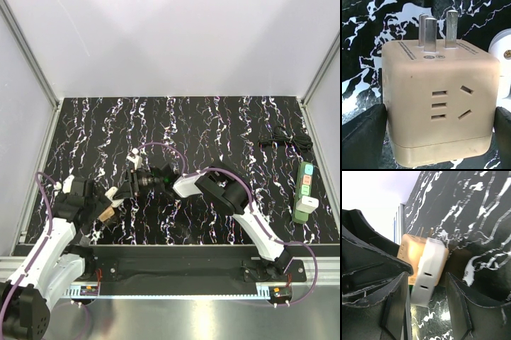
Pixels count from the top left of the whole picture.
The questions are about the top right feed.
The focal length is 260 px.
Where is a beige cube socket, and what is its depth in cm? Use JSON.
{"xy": [436, 98], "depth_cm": 12.4}
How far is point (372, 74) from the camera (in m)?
0.168
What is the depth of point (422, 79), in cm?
11.9
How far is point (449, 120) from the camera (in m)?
0.130
